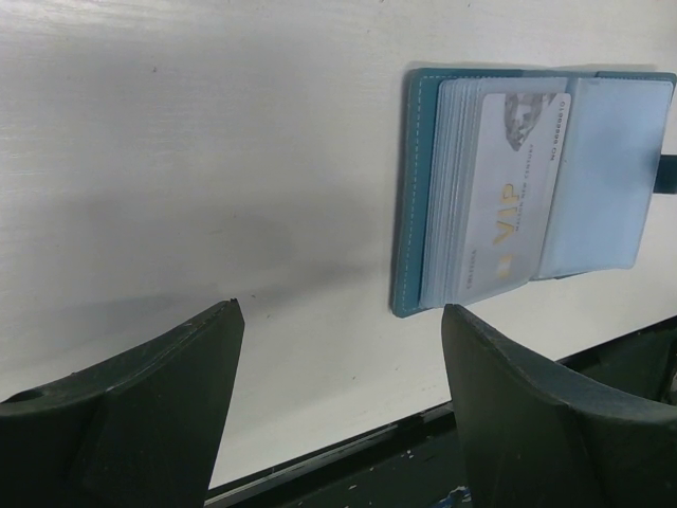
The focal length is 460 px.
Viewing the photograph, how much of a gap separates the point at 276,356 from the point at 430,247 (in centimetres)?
7.7

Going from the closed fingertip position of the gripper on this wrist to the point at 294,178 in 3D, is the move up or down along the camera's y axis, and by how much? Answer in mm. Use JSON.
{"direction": "up", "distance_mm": 45}

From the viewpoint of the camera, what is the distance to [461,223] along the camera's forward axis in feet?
0.607

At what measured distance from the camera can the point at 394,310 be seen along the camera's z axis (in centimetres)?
20.3

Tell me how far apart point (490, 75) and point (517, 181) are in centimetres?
4.4

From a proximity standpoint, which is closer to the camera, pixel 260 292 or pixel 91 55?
pixel 91 55

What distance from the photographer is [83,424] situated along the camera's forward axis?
0.215ft

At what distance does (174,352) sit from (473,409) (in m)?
0.069

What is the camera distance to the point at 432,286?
0.645 feet

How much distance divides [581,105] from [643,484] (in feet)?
0.625

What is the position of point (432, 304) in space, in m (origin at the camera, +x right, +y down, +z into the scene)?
(0.041, 0.022, 0.201)

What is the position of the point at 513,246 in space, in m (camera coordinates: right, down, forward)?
(0.079, -0.004, 0.204)

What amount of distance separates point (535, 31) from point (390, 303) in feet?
0.426

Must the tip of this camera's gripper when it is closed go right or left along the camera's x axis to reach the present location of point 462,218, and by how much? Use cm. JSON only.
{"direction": "right", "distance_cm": 4.9}

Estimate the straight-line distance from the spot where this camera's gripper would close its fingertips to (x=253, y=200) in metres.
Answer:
0.049

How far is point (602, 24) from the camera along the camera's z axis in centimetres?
20.2

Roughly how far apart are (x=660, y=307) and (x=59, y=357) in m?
0.380

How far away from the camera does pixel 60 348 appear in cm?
14.8

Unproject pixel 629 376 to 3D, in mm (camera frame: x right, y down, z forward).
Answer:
(229, 96, 346)

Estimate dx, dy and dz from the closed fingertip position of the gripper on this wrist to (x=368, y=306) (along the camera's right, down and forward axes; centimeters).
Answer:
(1.2, 0.5, 5.1)

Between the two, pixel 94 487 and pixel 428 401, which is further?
pixel 428 401

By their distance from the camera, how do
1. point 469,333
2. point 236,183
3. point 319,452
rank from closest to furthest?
point 469,333 → point 236,183 → point 319,452

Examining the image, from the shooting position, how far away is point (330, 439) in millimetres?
221

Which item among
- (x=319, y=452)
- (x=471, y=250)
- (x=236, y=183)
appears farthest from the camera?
(x=319, y=452)

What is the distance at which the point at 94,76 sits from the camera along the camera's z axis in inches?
4.97

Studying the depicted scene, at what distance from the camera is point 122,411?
0.076m

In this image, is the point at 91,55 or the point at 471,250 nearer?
the point at 91,55
